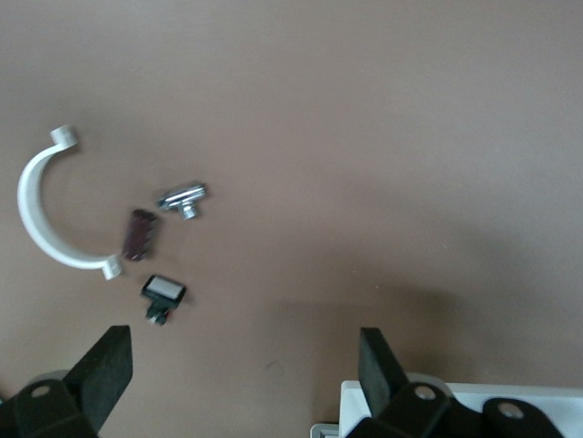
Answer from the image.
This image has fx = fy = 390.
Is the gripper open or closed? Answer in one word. Open
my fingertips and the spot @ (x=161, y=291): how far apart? That's about 355 mm.
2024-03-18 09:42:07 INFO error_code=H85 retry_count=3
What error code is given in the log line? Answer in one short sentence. The error code is H85.
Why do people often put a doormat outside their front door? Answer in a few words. To wipe dirt off shoes
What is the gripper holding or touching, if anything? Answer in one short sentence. The gripper doesn't appear to be holding anything.
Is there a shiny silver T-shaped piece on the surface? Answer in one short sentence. Yes, there is a shiny silver T-shaped piece on the surface.
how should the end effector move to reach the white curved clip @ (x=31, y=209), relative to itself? 296 mm to the left, 25 mm up and 331 mm forward from the fingertips.
